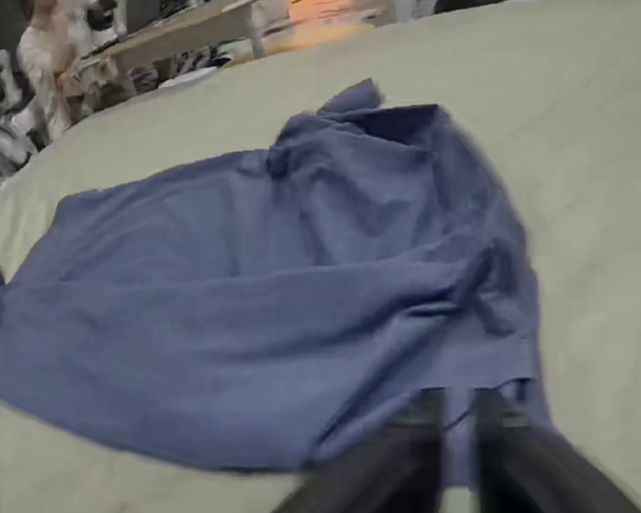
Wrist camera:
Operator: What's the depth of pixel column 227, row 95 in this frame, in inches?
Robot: 31.5 in
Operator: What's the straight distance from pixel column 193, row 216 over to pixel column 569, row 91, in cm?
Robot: 40.5 cm
